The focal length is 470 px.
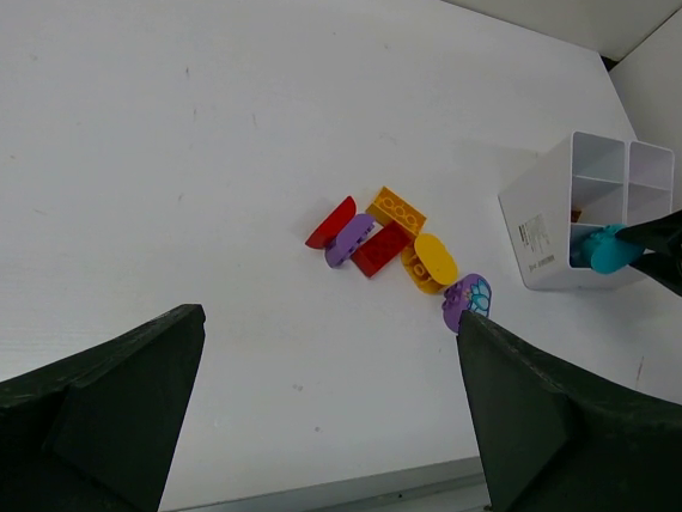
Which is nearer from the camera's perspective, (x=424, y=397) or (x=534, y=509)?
(x=534, y=509)

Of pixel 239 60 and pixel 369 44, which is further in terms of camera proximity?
pixel 369 44

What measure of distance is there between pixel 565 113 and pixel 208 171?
0.63 meters

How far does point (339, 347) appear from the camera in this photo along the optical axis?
455mm

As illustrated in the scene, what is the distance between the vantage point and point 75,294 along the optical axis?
15.05 inches

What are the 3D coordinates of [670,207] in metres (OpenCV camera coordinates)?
(0.433, -0.064, 0.607)

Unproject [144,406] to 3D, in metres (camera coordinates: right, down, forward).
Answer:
(-0.045, 0.035, 0.107)

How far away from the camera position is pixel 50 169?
1.365 ft

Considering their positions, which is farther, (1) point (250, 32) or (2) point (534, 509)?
(1) point (250, 32)

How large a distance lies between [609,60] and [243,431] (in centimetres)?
102.5

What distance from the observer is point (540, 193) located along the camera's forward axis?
1.859ft

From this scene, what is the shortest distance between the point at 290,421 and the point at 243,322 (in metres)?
0.10

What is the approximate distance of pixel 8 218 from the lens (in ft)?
1.27

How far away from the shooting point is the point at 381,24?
69.1cm

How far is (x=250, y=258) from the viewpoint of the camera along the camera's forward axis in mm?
456

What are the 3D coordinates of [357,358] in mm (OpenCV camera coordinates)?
(16, 100, 458)

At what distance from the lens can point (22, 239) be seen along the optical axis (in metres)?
0.38

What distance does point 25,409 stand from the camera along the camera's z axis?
68 millimetres

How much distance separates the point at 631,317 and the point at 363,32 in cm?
55.1

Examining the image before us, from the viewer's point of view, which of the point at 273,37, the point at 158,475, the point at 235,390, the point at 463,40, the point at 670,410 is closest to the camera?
the point at 670,410

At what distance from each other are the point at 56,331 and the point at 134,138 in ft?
0.65

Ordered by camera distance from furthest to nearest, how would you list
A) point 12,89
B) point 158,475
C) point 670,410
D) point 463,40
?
point 463,40
point 12,89
point 158,475
point 670,410

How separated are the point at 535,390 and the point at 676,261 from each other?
475 mm
